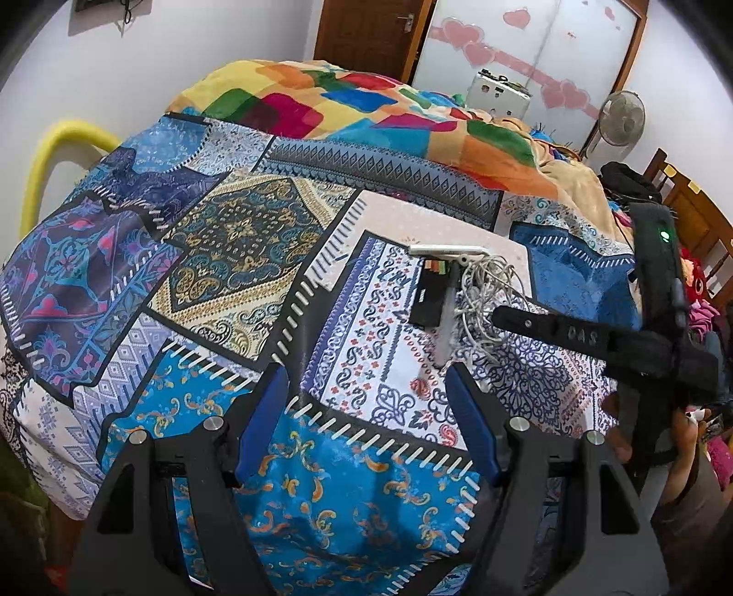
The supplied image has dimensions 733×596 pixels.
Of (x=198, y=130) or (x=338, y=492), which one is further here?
(x=198, y=130)

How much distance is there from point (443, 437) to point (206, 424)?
0.498 feet

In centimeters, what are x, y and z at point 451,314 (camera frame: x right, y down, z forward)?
(7.2, 1.6, 23.1)

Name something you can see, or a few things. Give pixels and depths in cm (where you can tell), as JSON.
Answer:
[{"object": "white box", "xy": [497, 94], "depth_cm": 119.8}, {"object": "black flat packet", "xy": [426, 294], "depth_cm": 23.9}, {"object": "wooden chair", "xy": [687, 202]}, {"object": "white disposable razor", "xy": [451, 251], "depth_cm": 27.0}, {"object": "fan", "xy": [621, 119]}, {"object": "patterned bed cover", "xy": [220, 257], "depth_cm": 22.9}]

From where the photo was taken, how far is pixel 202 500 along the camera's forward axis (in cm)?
4.5

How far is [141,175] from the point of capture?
29.5cm

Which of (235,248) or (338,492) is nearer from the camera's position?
(338,492)

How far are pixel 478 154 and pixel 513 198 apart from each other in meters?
0.088

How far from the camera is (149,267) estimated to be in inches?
8.15

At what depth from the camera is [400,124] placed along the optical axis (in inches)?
17.40

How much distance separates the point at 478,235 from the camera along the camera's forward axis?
31.0cm

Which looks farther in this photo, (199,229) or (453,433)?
(199,229)

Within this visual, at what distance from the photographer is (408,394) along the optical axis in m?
0.184

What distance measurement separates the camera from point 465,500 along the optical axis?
143 mm

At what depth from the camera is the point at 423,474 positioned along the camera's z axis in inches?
6.00

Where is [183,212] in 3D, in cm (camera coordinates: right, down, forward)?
(-20.8, -9.5, 26.0)

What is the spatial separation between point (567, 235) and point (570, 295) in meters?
0.136
